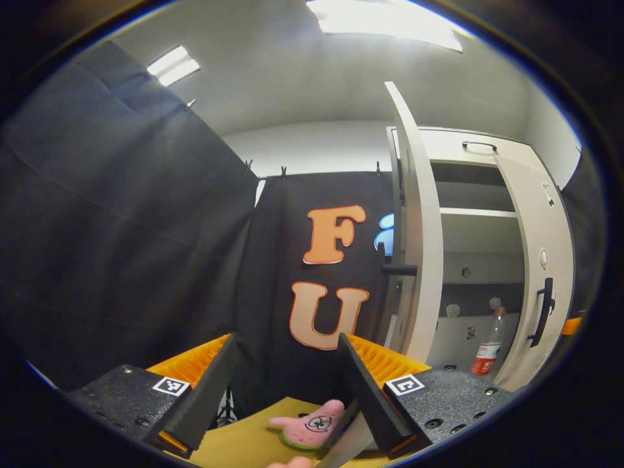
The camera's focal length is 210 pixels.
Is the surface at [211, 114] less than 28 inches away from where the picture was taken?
Nope.

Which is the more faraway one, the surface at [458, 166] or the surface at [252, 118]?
The surface at [252, 118].

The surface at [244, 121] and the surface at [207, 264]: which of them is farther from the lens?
The surface at [244, 121].

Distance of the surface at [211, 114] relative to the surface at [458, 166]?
86.9 inches.

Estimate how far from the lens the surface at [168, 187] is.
20.6 inches.

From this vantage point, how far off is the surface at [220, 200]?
31.0 inches.

